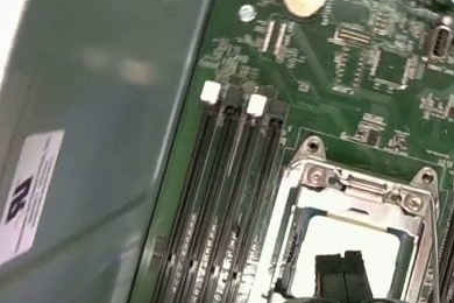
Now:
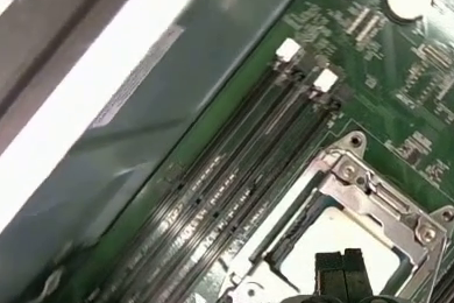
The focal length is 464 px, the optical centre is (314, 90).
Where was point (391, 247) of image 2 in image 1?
[386, 229]
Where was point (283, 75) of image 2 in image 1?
[220, 114]
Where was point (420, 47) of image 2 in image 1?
[335, 35]
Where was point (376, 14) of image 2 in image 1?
[282, 23]
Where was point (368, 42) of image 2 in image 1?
[285, 51]
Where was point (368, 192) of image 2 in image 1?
[343, 189]
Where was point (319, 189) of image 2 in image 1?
[297, 205]
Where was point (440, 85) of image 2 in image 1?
[368, 62]
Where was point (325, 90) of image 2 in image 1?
[260, 114]
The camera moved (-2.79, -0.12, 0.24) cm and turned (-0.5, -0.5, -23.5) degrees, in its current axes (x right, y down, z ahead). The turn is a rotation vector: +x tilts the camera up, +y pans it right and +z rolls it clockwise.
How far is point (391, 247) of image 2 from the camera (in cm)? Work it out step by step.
In image 1: (386, 229)
Lens distortion: small
Without the rotation = (386, 229) rotated by (0.5, 0.5, 23.5) degrees = (329, 243)
Disparity in x = 329 - 391 = -62 px
Pixels from centre = 329 - 314 = 15 px
Depth = (focal length * move right - pixels from centre * move ahead) / disparity = (464 * (-2.79) - 15 * 0.24) / (-62) = (-1294.56 - 3.6) / (-62) = -1298.16 / (-62) = 20.9 cm
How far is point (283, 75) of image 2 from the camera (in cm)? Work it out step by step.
In image 1: (220, 114)
Lens distortion: small
Without the rotation = (220, 114) rotated by (0.5, 0.5, 23.5) degrees = (223, 71)
Disparity in x = 223 - 283 = -60 px
Pixels from centre = 223 - 314 = -91 px
Depth = (focal length * move right - pixels from centre * move ahead) / disparity = (464 * (-2.79) - (-91) * 0.24) / (-60) = (-1294.56 - (-21.84)) / (-60) = -1272.72 / (-60) = 21.2 cm
